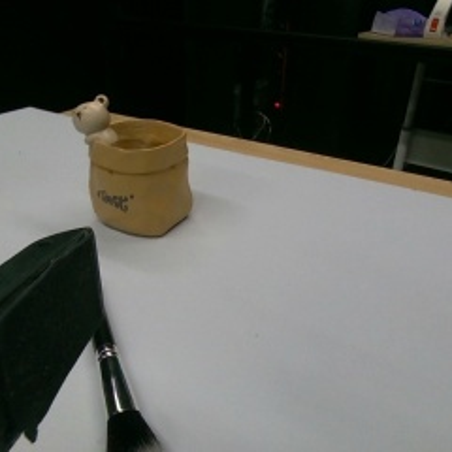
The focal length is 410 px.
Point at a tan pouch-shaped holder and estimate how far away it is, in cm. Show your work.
Position in the image: (140, 193)
Edge pixels: (89, 182), (186, 174)
Size in pixels = √((186 − 89)² + (182 − 174)²) = 97 px
True size ≈ 7.8 cm
Depth = focal length × true size / size in pixels = 410 × 7.8 / 97 = 33.0 cm
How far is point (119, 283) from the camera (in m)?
0.284
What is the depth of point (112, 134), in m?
0.314
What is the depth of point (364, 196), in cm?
41.1
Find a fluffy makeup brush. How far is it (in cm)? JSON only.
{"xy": [123, 424], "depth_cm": 17.8}
